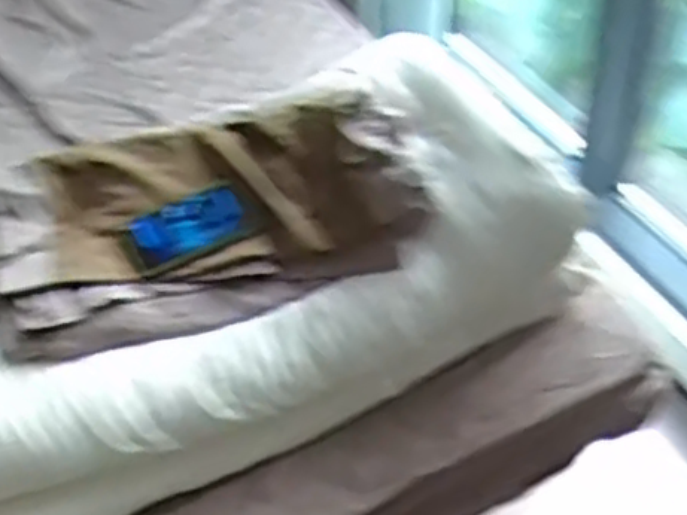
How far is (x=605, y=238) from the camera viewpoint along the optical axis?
1.942 m

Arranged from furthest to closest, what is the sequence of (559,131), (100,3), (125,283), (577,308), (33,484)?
(559,131) → (100,3) → (577,308) → (125,283) → (33,484)

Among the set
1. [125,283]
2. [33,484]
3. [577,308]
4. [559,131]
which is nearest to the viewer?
[33,484]

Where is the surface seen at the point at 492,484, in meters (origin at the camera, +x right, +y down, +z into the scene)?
(0.196, 0.299, 1.282)

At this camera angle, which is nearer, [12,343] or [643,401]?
[12,343]

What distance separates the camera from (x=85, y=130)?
169.3cm

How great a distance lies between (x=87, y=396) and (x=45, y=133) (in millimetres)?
707

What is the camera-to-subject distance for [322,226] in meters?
1.208

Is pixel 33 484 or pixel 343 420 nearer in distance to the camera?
pixel 33 484

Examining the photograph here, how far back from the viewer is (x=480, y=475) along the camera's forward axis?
1.273 meters

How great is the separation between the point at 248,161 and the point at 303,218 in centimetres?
10.1

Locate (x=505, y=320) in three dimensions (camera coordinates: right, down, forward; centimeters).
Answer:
(21.0, 8.2, 125.7)

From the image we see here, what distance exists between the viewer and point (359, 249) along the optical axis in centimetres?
120.0

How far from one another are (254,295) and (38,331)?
0.854 feet

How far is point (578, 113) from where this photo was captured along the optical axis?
2.245 m

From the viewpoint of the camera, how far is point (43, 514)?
1.052 meters

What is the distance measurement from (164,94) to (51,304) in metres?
0.708

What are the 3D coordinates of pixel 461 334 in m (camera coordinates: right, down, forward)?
(0.148, 0.097, 1.226)

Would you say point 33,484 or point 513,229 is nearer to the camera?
point 33,484

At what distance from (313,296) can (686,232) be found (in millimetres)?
1023

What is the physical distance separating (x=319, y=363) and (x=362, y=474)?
0.152 m

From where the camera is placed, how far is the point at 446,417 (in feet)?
4.080

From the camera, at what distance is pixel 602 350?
1325 millimetres
